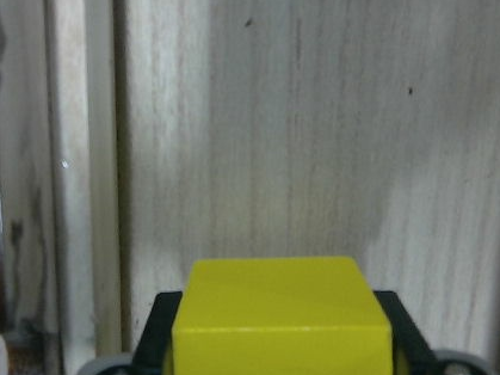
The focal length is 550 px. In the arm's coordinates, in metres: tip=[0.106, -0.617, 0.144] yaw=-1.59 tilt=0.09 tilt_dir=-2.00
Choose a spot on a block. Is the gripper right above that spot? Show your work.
Block: at (275, 324)
Where the gripper would land: (274, 321)
Error right in the picture ≈ -0.004 m
Error up in the picture ≈ 0.014 m
Picture right, in the arm's axes = (cos(yaw), sin(yaw)) = (cos(-1.59), sin(-1.59)) = (-0.019, -1.000)
Picture up, in the arm's axes = (-sin(yaw), cos(yaw)) = (1.000, -0.019)
Move = error right × picture right + error up × picture up = -0.004 × (-0.019, -1.000) + 0.014 × (1.000, -0.019) = (0.014, 0.004) m
New position = tip + move = (0.106, -0.617) + (0.014, 0.004) = (0.120, -0.613) m
Length of the move = √(0.014² + 0.004²) = 0.015 m
Lined up (within 0.02 m)? 0.015 < 0.02, so yes
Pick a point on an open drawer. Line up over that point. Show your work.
Open drawer: at (322, 73)
Where the gripper would land: (274, 321)
Error right in the picture ≈ 0.020 m
Error up in the picture ≈ 0.069 m
Picture right, in the arm's axes = (cos(yaw), sin(yaw)) = (cos(-1.59), sin(-1.59)) = (-0.019, -1.000)
Picture up, in the arm's axes = (-sin(yaw), cos(yaw)) = (1.000, -0.019)
Move = error right × picture right + error up × picture up = 0.020 × (-0.019, -1.000) + 0.069 × (1.000, -0.019) = (0.069, -0.021) m
New position = tip + move = (0.106, -0.617) + (0.069, -0.021) = (0.175, -0.638) m
Length of the move = √(0.069² + (-0.021)²) = 0.072 m
Already lined up (within 0.02 m)? 0.072 ≥ 0.02, so no
